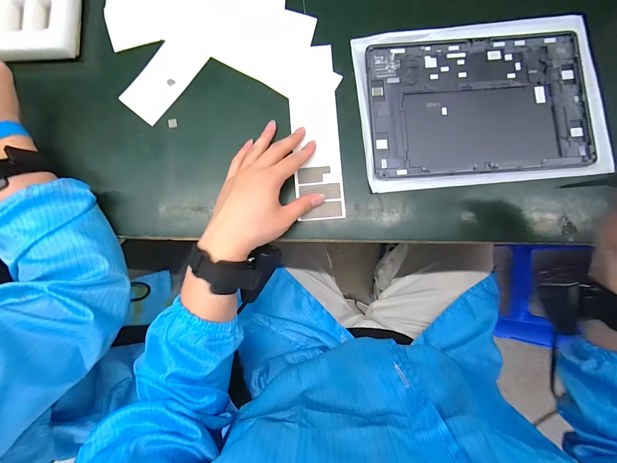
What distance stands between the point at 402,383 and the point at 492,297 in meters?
0.32

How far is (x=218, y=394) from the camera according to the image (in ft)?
1.08

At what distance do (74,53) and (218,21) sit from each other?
0.613 ft

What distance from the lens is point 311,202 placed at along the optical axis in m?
0.35

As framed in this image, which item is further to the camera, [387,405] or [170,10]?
[170,10]

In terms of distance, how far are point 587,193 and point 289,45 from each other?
1.311 feet

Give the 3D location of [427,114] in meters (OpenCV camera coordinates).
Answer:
(0.146, -0.142, 0.365)

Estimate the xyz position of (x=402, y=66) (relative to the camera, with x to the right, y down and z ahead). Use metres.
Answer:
(0.117, -0.205, 0.372)

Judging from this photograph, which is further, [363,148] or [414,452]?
[363,148]

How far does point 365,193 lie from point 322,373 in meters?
0.21

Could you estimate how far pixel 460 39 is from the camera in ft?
1.22

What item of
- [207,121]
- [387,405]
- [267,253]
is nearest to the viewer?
[387,405]

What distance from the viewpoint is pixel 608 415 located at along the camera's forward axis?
0.28m

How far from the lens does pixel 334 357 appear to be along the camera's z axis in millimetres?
346

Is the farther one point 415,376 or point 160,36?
point 160,36

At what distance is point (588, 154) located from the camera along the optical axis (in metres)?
0.35

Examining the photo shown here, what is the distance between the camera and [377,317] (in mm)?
543

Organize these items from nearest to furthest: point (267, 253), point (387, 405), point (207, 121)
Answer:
point (387, 405)
point (267, 253)
point (207, 121)

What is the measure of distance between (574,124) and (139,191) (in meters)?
0.54

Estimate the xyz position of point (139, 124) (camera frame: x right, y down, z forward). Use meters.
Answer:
(-0.214, -0.136, 0.379)

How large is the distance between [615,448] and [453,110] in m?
0.37

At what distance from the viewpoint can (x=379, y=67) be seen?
1.223 feet

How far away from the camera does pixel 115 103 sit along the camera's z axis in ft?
1.25
